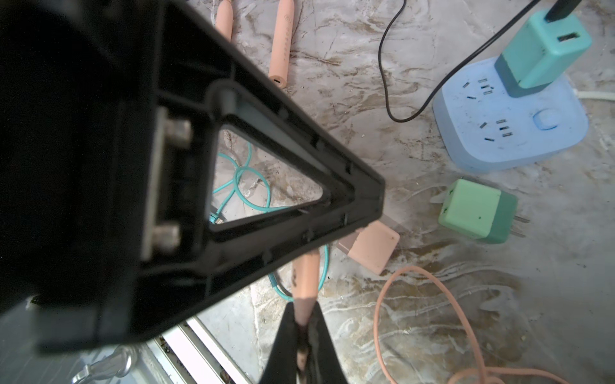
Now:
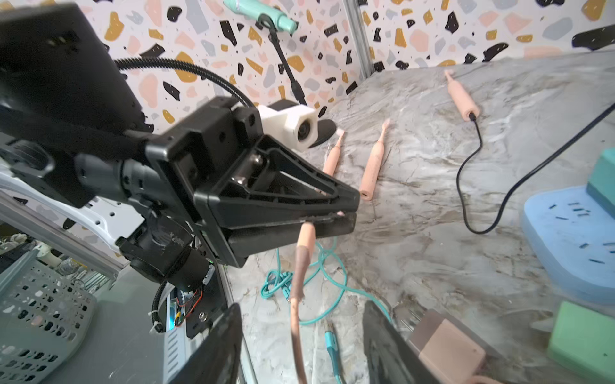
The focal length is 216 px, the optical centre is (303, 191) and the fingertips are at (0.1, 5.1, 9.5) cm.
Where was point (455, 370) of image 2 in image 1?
[378, 258]
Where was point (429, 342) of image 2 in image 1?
[356, 240]
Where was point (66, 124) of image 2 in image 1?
out of view
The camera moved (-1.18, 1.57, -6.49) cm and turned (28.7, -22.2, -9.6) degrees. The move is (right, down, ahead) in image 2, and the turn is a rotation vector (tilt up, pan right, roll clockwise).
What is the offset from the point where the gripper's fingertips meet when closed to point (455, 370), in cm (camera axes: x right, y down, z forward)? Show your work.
Match in image 1: (378, 258)
Lens distortion: small
With the camera's turn undone = (378, 258) rotated by (-28.7, 22.2, 9.6) degrees = (530, 510)
Disparity in y = 510 − 370 = 140 px
Pixels from centre = 510 − 191 = 319 px
Depth = (focal length × move down − pixels from centre × move ahead) ÷ disparity = (216 × 1.57 − 319 × (-6.49)) ÷ 140 = (339.12 − (-2070.31)) ÷ 140 = 2409.43 ÷ 140 = 17.2 cm
Right of the camera ≈ 12.2 cm
Down from the camera ≈ 13.4 cm
Offset = (right, down, depth) − fingertips = (12.2, 13.4, 17.2) − (0.1, 5.1, 9.5) = (12.1, 8.3, 7.7) cm
Between the fingers? no
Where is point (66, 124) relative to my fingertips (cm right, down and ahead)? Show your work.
Match in image 1: out of view, so can't triangulate
Depth ≈ 12.0 cm
Right of the camera ≈ -13.2 cm
Down from the camera ≈ -3.5 cm
Offset = (right, down, depth) − fingertips = (-13.2, -3.5, 12.0) − (0.1, 5.1, 9.5) = (-13.3, -8.6, 2.5) cm
Between the fingers? no
